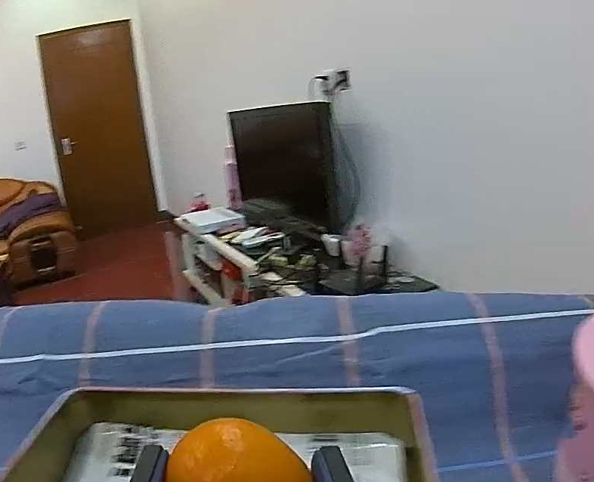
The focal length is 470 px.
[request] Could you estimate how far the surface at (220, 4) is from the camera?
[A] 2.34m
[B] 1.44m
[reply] A
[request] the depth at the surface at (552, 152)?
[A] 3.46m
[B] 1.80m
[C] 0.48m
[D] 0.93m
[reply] D
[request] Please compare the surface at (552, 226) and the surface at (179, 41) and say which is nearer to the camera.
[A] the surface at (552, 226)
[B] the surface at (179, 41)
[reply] A
